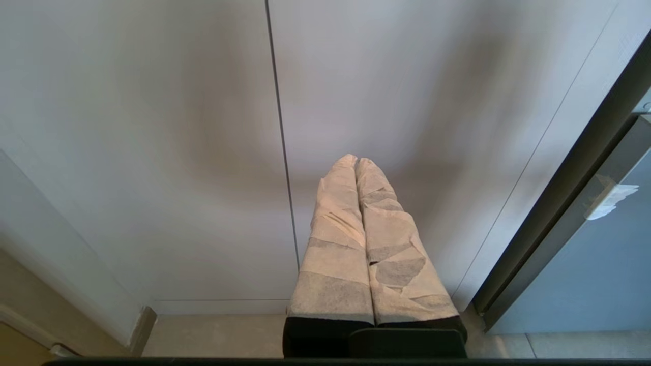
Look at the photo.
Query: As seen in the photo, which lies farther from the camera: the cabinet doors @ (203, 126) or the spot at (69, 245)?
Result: The spot at (69, 245)
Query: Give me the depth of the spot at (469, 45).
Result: Roughly 47.2 centimeters
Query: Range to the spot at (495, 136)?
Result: Roughly 59.0 centimeters
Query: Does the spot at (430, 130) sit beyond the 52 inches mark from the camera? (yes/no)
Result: No
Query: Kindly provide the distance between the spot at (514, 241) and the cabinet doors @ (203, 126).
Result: Roughly 78.3 centimeters
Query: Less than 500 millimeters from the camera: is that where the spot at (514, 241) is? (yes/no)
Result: No
